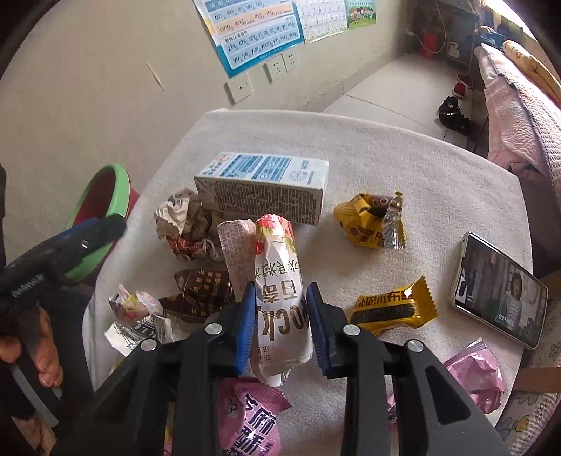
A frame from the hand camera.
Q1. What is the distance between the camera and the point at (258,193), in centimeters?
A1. 16.7

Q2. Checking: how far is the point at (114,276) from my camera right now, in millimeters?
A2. 227

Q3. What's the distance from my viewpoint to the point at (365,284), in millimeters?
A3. 164

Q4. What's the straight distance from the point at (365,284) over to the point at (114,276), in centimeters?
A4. 30.5

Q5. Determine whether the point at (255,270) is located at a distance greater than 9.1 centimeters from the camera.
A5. yes

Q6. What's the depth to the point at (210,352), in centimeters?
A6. 6.6

